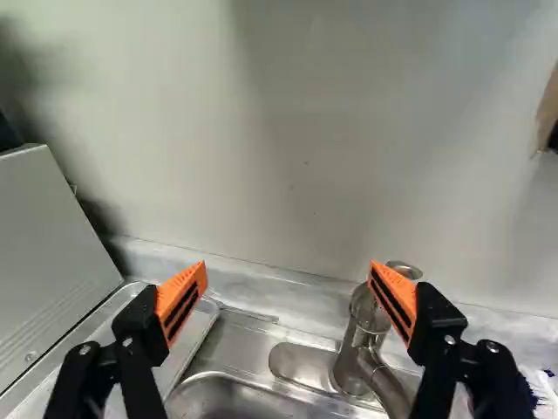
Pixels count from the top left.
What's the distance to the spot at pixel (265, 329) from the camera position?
15.2 in.
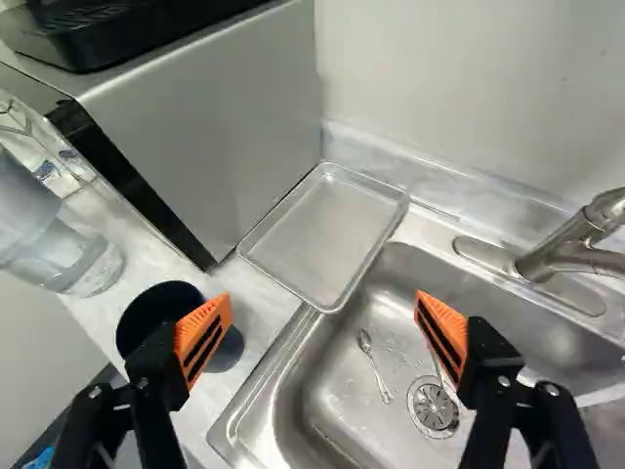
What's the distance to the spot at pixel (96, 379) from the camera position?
41.5 in.
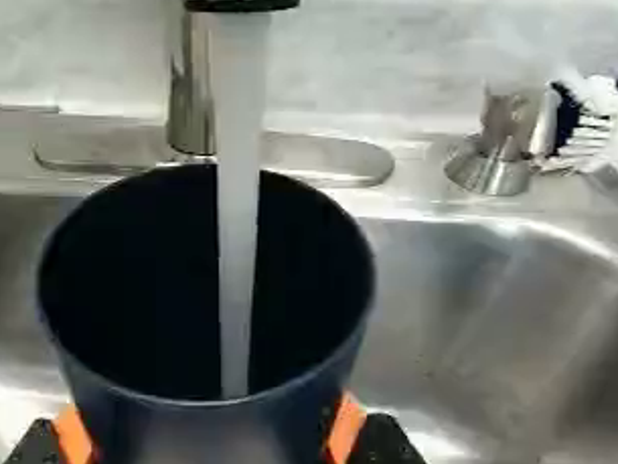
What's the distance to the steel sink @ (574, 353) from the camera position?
13.0 in.
